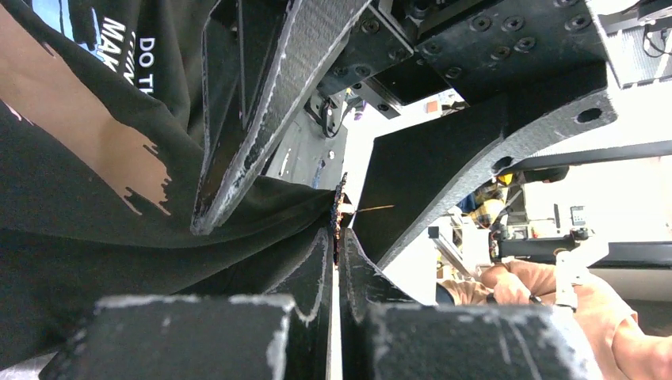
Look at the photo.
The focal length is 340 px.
(1) Taking pixel (96, 326) as the closer one, how much farther is pixel (63, 40)?
Solution: 169 mm
(2) Taking pixel (434, 351) as the closer one, how much farther is pixel (646, 185)?
Solution: 3687 mm
(3) Taking pixel (345, 260) as the closer one, how much farther is pixel (593, 327)?
Solution: 814 mm
(4) Judging from the image, how far is pixel (646, 185) from pixel (593, 327)?
Solution: 3886 mm
(5) Range to pixel (1, 219)?
Solution: 169 mm
(6) I need the actual distance from pixel (345, 260) to pixel (63, 40), not the on-screen one.
Solution: 222 mm
